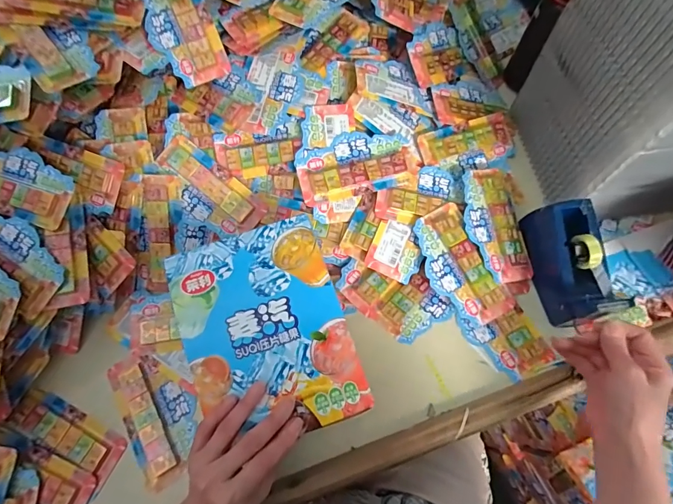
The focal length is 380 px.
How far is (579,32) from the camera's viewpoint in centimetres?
41.0

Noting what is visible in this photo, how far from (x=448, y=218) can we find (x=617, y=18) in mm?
248

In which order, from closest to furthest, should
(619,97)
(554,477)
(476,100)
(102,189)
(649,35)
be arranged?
(649,35) < (619,97) < (102,189) < (476,100) < (554,477)

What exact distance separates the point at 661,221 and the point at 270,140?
51.8 cm

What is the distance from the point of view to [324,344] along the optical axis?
1.182 feet

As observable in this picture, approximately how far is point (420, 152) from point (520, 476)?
784mm

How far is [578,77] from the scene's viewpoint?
1.389 ft

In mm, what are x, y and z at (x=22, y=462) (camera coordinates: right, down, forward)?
(-337, 224, 402)

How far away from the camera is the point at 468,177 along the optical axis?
487 millimetres

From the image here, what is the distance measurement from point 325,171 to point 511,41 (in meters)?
0.411

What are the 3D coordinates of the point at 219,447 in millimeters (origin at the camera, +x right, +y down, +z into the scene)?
(-101, 167, 330)

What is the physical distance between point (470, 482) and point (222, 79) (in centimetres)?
56.5

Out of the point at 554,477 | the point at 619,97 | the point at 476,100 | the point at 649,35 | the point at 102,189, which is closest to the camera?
the point at 649,35

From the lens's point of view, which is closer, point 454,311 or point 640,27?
point 640,27

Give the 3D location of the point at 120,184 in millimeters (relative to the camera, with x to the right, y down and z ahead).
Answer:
(-258, -81, 437)

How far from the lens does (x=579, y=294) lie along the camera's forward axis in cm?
43.6

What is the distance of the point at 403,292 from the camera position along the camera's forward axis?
473 mm

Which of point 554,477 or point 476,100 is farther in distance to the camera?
point 554,477

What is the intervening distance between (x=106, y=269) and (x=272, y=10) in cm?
37.2

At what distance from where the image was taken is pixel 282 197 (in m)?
0.480

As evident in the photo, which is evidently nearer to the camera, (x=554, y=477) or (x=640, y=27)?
(x=640, y=27)

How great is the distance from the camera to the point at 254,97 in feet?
1.395

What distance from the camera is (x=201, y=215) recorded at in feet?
1.510
